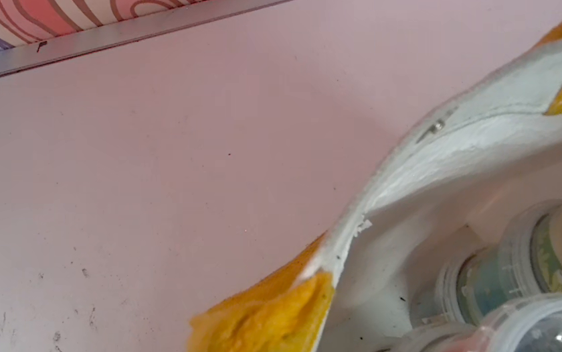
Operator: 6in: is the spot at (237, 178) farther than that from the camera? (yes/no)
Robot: Yes.
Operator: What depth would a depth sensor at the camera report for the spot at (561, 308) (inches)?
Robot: 5.8in.
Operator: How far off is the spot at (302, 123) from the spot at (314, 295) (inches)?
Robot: 11.2in.
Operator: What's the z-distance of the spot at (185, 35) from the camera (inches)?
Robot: 15.5in.
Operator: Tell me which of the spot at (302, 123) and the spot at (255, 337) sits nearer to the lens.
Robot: The spot at (255, 337).
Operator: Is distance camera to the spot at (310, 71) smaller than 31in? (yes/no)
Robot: Yes.
